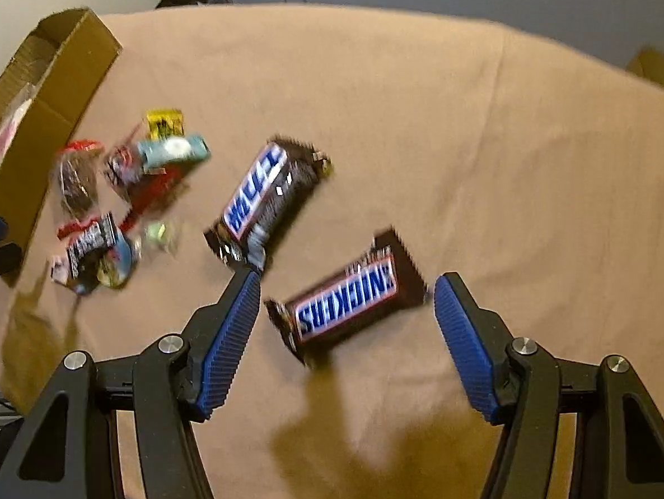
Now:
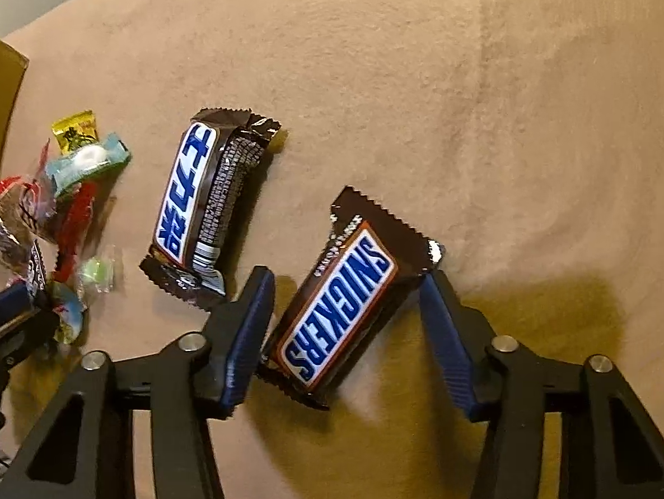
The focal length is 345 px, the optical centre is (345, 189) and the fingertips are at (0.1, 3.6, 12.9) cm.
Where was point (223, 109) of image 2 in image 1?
[292, 139]
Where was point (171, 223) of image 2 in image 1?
[239, 209]
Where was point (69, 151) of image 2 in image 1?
[159, 137]
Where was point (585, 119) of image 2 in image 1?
[547, 201]
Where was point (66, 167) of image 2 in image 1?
[156, 148]
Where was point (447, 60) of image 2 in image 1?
[455, 140]
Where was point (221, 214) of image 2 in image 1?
[277, 212]
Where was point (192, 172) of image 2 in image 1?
[263, 177]
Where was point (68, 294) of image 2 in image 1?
[124, 245]
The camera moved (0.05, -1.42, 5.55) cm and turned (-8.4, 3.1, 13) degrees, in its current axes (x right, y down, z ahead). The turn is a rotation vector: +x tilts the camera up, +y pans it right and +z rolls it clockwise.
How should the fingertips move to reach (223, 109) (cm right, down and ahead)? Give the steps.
In image 1: (292, 139)
Lens distortion: too large to triangulate
Estimated depth ~ 13.1 cm
Right of the camera ~ -4.9 cm
Down from the camera ~ -3.2 cm
From the fingertips = (right, down, depth) - fingertips = (-4.9, -3.2, 13.1) - (0.1, 3.6, 12.9) = (-5.0, -6.8, 0.2) cm
Between the fingers? no
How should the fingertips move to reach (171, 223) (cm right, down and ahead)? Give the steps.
In image 1: (239, 209)
Lens distortion: too large to triangulate
Estimated depth ~ 11.6 cm
Right of the camera ~ -6.4 cm
Down from the camera ~ 1.3 cm
From the fingertips = (right, down, depth) - fingertips = (-6.4, 1.3, 11.6) - (0.1, 3.6, 12.9) = (-6.5, -2.3, -1.3) cm
Between the fingers? no
